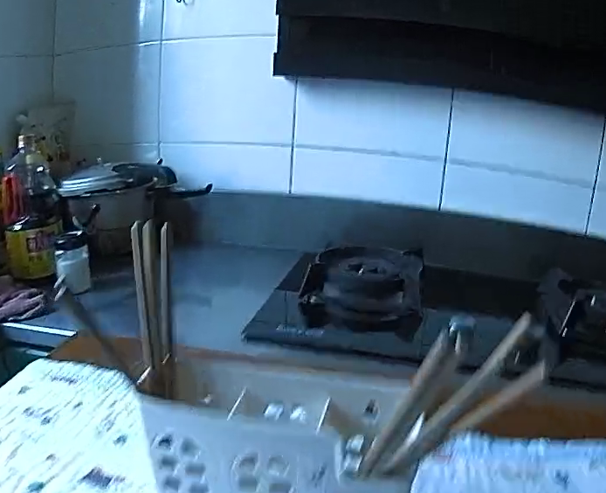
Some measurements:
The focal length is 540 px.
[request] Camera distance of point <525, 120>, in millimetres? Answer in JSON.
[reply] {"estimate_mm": 1038}
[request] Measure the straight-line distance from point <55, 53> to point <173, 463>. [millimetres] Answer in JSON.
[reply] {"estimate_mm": 1258}
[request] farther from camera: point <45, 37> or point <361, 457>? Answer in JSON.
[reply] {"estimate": "point <45, 37>"}
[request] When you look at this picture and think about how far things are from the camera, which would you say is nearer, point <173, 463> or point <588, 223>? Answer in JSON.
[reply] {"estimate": "point <173, 463>"}
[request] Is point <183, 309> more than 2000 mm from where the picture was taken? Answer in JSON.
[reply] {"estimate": false}
